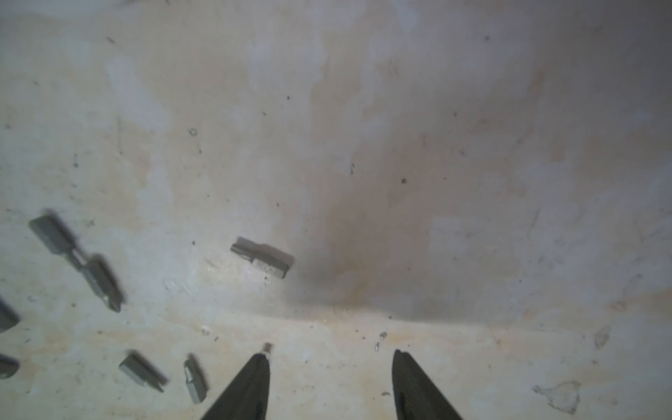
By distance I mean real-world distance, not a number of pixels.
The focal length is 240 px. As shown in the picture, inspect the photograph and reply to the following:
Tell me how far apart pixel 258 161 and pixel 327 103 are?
0.03 meters

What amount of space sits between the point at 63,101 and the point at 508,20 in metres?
0.15

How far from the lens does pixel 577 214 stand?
0.09 m

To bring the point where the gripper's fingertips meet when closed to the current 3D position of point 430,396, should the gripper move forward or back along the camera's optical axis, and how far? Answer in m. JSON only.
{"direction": "back", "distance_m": 0.027}

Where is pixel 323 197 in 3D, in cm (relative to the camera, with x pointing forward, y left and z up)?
(9.2, 0.3, 0.8)

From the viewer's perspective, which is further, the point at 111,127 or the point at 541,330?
the point at 541,330

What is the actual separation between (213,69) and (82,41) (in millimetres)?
43

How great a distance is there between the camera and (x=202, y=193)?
92 millimetres

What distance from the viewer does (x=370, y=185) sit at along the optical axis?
9.0 cm

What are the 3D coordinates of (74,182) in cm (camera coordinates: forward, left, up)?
(9.3, 10.1, 1.3)

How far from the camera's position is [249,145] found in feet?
0.28

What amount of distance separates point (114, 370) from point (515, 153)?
0.686 ft

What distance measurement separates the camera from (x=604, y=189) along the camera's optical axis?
8.8cm

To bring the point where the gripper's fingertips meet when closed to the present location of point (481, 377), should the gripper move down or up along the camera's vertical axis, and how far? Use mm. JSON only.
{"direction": "down", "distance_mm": 24}

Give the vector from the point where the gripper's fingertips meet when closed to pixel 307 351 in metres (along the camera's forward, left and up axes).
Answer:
(0.021, 0.013, -0.010)

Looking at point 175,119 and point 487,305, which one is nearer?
point 175,119

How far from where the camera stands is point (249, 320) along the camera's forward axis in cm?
11.1

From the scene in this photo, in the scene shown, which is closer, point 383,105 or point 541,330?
point 383,105

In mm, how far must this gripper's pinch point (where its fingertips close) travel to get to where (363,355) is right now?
28

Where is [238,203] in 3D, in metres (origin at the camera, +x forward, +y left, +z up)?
(0.093, 0.037, 0.006)

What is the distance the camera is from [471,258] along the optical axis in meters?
0.10

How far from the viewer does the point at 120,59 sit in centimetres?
7.9

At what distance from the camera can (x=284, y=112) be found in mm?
83

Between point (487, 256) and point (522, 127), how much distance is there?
0.05 meters

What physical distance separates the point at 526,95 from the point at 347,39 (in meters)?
0.06
